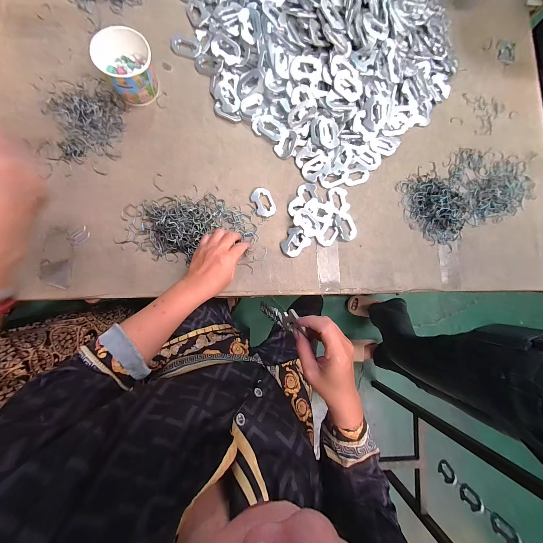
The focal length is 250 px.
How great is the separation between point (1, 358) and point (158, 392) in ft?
1.528

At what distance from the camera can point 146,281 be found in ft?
1.489

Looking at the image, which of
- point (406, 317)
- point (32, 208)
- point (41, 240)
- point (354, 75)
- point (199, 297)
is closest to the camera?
point (32, 208)

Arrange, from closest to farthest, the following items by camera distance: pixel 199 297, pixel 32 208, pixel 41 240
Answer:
pixel 32 208
pixel 199 297
pixel 41 240

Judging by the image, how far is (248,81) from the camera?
50.7 cm

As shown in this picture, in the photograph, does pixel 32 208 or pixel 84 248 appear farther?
pixel 84 248

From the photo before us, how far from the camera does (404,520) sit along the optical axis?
1438 mm

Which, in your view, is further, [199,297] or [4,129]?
[4,129]

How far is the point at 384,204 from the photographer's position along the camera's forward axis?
53.2 cm

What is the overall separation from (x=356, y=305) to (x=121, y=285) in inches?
44.76

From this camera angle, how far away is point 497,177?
567 mm

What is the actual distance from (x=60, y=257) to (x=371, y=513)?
0.610 meters

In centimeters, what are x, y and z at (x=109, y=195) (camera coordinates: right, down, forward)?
(-30.4, -14.1, 46.0)

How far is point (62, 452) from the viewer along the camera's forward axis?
173mm

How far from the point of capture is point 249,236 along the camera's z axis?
485 millimetres

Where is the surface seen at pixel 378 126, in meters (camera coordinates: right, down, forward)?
(0.215, -0.292, 0.495)

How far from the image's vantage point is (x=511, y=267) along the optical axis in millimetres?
555

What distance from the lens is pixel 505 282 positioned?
555mm

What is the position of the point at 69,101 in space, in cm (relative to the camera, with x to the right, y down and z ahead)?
(-38.0, -32.1, 46.4)

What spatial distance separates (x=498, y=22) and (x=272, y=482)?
3.557ft

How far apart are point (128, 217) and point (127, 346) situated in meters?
0.245

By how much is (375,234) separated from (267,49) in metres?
0.423

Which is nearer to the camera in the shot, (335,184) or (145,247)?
(145,247)
